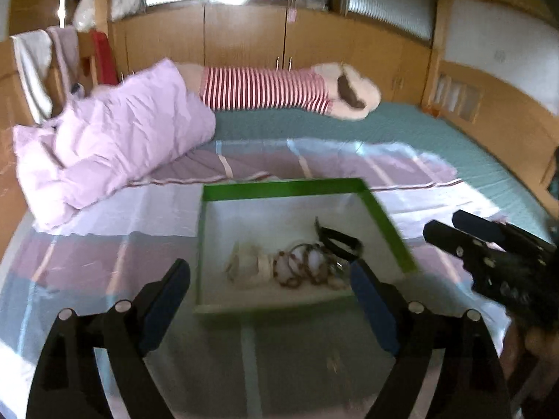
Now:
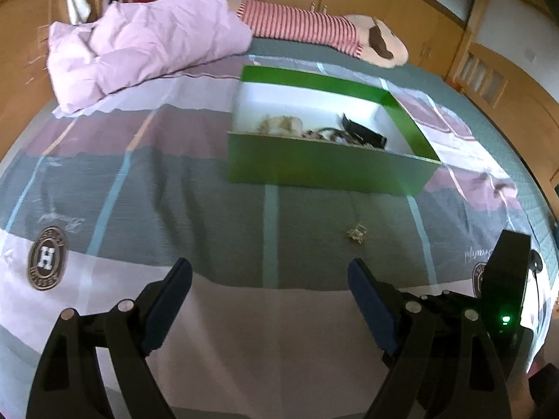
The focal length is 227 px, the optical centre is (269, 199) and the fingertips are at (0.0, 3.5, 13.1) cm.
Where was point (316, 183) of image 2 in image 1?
[289, 320]
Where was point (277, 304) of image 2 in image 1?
out of view
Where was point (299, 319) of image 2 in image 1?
out of view
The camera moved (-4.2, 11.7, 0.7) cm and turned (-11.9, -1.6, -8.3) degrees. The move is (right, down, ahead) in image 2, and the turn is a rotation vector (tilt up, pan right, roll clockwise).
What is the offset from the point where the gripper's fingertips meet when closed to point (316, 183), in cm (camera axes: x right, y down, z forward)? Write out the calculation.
Same point in image 1: (289, 320)
Lens distortion: too large to triangulate
Depth by eye ≈ 26.6 cm
Right of the camera ≈ 5.7 cm
Down from the camera ≈ -1.8 cm
From the fingertips = (right, down, depth) - fingertips = (5.7, -1.8, 26.6) - (0.0, 3.5, 13.1) = (5.7, -5.3, 13.5) cm
If I closed now, would that point be between the fingertips? no
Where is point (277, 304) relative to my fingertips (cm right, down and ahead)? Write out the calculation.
Same point in image 1: out of view, so can't triangulate
Depth by eye ≈ 18.6 cm
Right of the camera ≈ 0.8 cm
Down from the camera ≈ 9.4 cm
From the fingertips = (right, down, depth) - fingertips = (0.8, 9.4, 18.6) - (0.0, 3.5, 13.1) = (0.8, 5.9, 5.5) cm
If I closed now, would that point be between the fingertips? no
